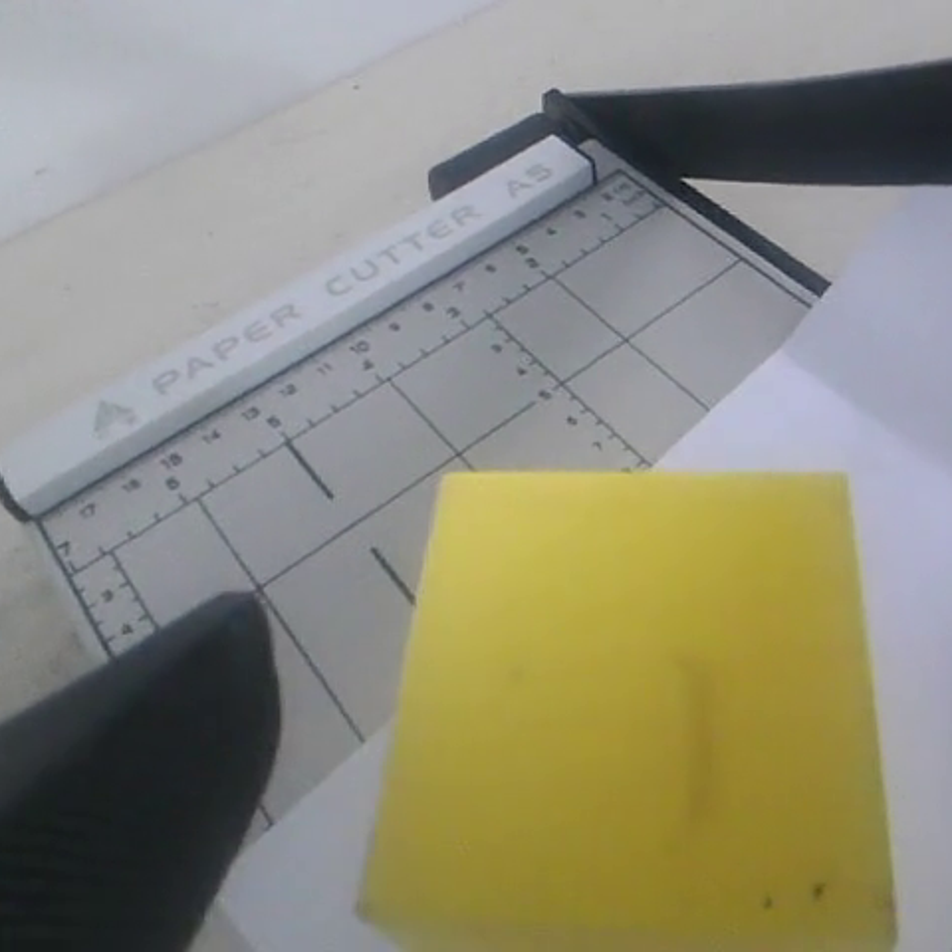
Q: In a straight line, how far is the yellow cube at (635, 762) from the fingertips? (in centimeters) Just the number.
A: 1.3
